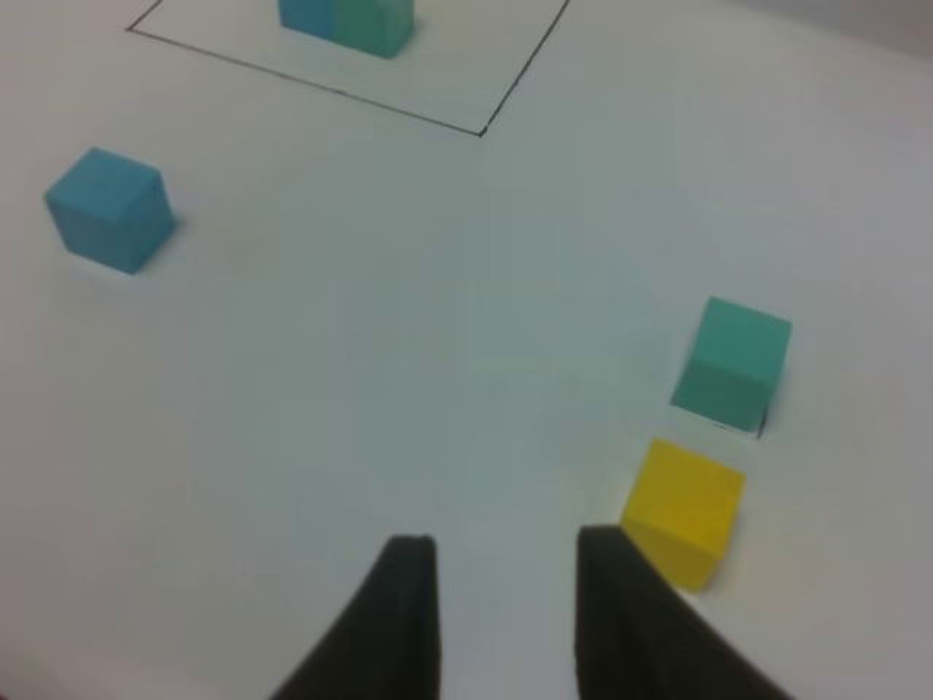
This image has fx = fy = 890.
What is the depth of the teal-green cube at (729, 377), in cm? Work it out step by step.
Real size ≈ 5.5 cm
Endpoints: (714, 419), (754, 310)
Apparent size = √((754 - 714)² + (419 - 310)²) = 116 px
Depth = focal length × real size / apparent size = 890 × 5.5 / 116 = 42.2 cm
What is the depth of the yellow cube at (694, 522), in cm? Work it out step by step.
Real size ≈ 4.2 cm
Endpoints: (630, 495), (729, 537)
Apparent size = √((729 - 630)² + (537 - 495)²) = 108 px
Depth = focal length × real size / apparent size = 890 × 4.2 / 108 = 34.6 cm
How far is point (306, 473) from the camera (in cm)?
39.8
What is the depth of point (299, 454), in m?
0.403
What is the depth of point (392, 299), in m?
0.464
